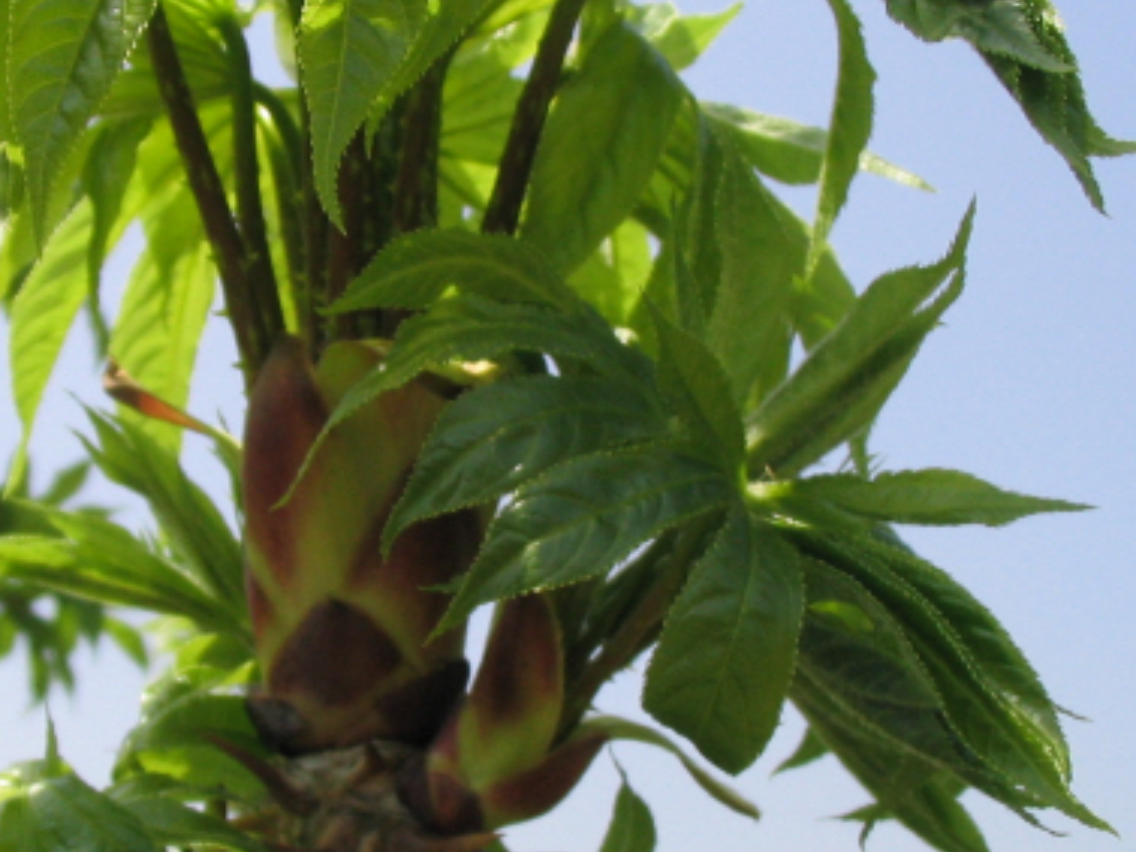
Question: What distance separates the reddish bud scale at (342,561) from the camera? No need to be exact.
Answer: 12 inches

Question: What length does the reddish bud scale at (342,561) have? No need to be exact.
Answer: 2 inches

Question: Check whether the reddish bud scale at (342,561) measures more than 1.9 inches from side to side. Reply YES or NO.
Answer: NO

